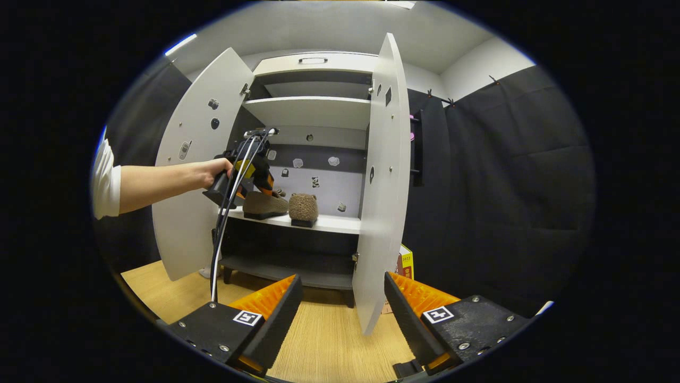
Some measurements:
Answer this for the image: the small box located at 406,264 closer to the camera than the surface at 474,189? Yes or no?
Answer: Yes
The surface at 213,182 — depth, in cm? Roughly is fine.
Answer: About 25 centimeters
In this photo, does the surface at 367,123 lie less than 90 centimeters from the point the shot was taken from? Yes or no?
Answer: Yes
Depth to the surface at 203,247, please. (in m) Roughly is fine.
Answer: About 0.36 meters
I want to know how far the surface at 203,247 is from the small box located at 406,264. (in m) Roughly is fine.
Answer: About 0.61 meters
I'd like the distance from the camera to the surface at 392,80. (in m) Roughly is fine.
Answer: About 0.22 meters
